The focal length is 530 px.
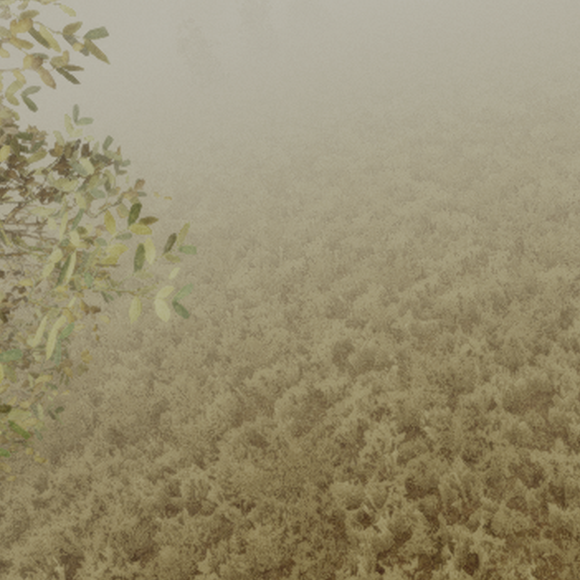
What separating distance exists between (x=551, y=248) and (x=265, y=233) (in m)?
5.91

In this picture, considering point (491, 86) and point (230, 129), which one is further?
point (230, 129)

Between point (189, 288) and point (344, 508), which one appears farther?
point (344, 508)

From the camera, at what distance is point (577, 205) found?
32.4 feet

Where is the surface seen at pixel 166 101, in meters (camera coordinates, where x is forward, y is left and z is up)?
(25.61, 5.91, 9.21)

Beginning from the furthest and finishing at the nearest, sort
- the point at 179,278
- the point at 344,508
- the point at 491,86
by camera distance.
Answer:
the point at 491,86, the point at 179,278, the point at 344,508

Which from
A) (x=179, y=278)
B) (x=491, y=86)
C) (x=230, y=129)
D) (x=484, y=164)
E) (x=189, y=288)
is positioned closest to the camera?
(x=189, y=288)

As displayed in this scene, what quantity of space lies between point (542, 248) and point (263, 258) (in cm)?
556

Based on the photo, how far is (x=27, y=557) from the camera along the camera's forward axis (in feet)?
22.3

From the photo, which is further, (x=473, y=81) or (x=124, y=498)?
(x=473, y=81)

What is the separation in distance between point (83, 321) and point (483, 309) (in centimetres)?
726

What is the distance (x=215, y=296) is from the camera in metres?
10.1

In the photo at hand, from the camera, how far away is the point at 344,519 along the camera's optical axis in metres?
6.36

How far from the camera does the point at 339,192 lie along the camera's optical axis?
1239 centimetres

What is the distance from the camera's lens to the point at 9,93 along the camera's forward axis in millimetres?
3433

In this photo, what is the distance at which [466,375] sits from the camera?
23.6 ft

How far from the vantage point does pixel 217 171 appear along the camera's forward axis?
1617 cm

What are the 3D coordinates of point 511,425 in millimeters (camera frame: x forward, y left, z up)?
(6319, -2670, -1597)

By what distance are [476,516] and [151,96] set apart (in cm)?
2672

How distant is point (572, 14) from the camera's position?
911 inches

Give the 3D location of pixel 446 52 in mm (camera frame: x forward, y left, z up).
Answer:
(22145, -7121, 10896)

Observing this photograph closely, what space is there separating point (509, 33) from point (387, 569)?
25.8 metres

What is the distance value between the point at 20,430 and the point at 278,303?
268 inches
